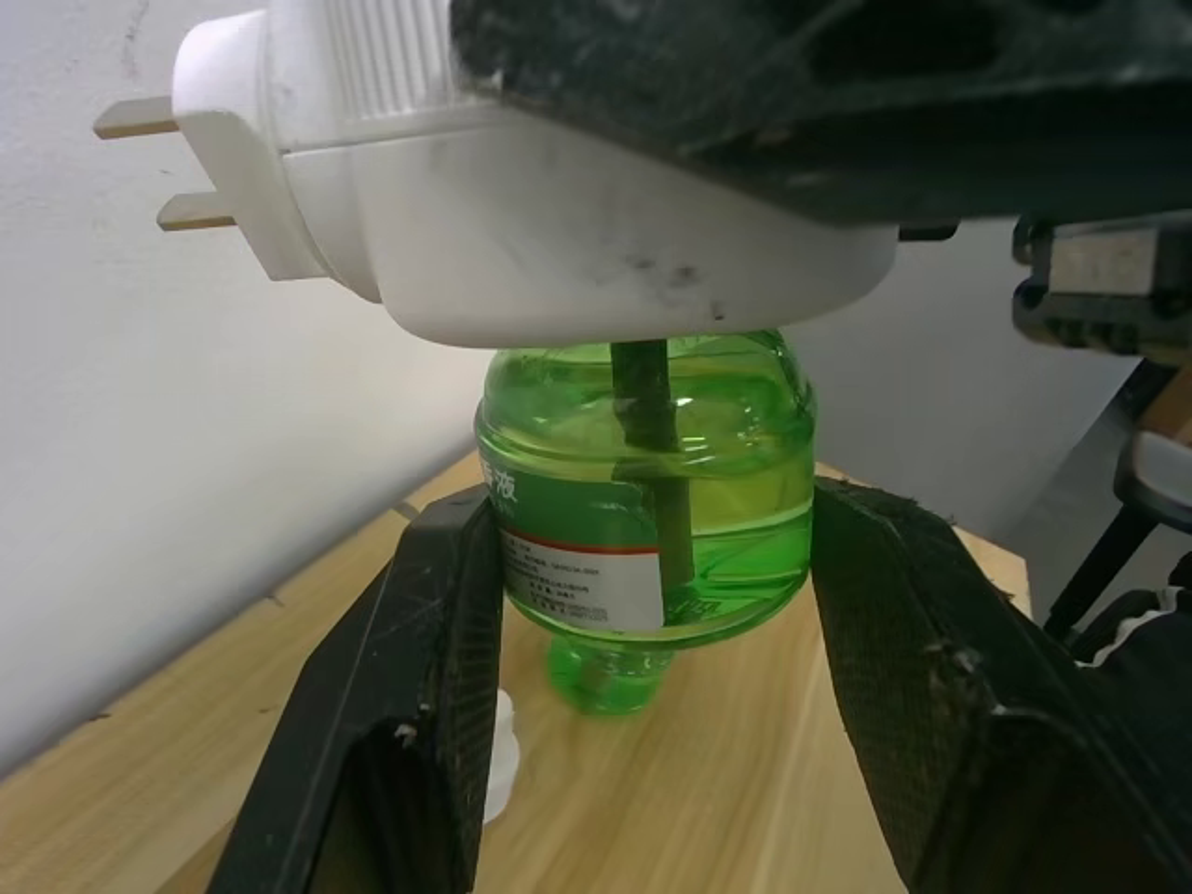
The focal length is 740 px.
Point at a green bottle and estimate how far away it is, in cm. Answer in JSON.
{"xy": [652, 464], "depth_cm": 7.5}
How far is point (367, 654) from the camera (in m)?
0.063
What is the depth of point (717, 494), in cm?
7.6
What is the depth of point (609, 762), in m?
0.252
